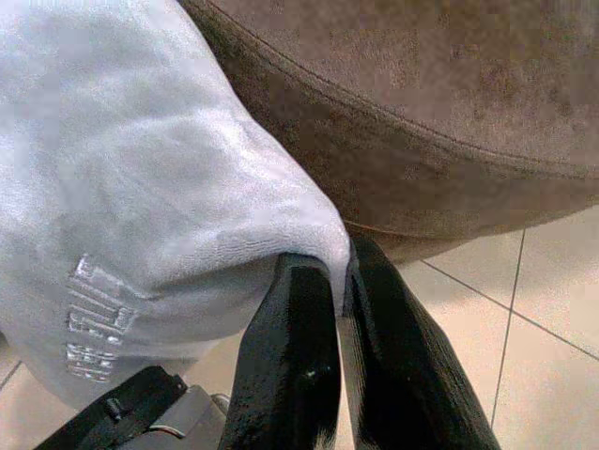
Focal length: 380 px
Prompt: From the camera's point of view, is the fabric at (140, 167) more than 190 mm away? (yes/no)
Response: no

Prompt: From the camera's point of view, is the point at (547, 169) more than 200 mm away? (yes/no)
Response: yes

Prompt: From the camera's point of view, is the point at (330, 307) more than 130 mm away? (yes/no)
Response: no

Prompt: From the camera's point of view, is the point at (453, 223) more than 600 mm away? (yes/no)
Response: no

